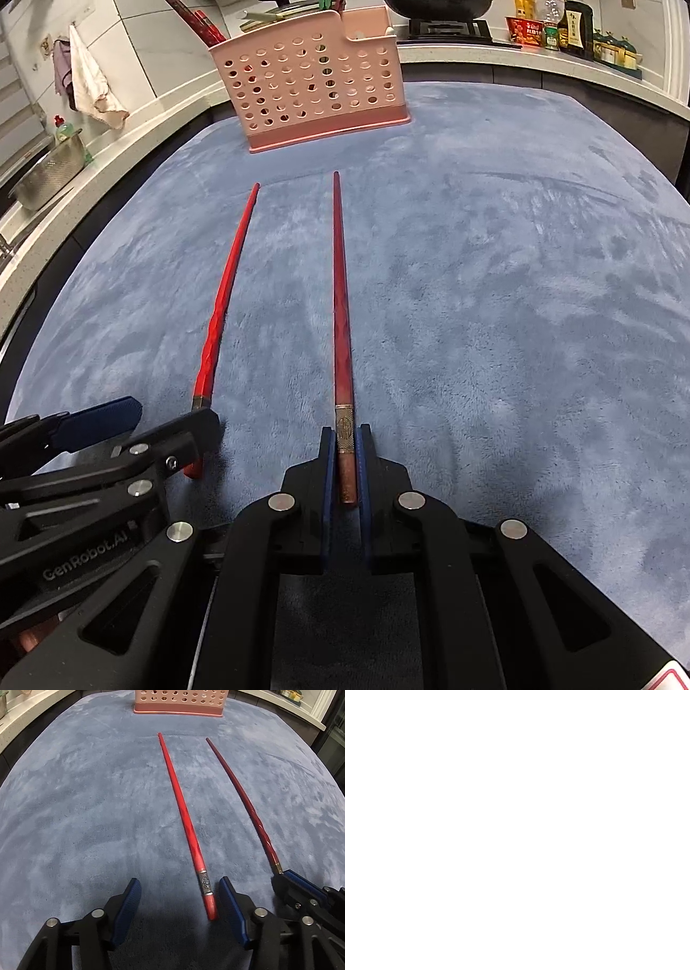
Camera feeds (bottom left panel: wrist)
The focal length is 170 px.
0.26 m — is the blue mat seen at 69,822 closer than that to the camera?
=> yes
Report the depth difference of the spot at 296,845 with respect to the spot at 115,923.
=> 0.081 m
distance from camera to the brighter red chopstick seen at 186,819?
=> 0.148 m
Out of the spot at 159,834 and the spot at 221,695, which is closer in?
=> the spot at 159,834
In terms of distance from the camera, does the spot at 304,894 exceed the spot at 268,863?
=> no
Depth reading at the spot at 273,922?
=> 0.061 m
